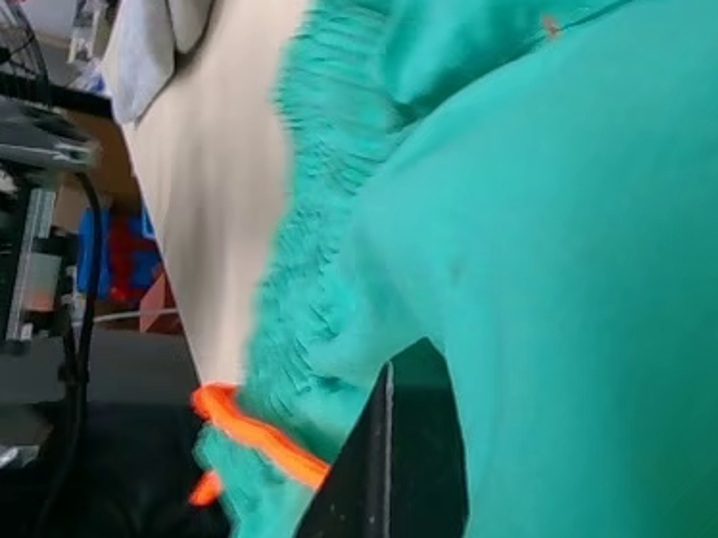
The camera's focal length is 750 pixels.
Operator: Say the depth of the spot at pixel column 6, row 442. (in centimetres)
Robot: Depth: 28.0 centimetres.
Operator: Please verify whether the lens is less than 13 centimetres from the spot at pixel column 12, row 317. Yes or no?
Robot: No
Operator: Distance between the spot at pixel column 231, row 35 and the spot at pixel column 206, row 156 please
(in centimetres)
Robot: They're about 6.4 centimetres apart.
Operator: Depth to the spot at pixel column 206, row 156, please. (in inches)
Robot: Maybe 16.1 inches.
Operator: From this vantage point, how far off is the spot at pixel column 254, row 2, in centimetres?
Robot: The depth is 37.3 centimetres.
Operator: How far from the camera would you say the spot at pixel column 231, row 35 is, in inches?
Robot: Estimated at 15.6 inches.
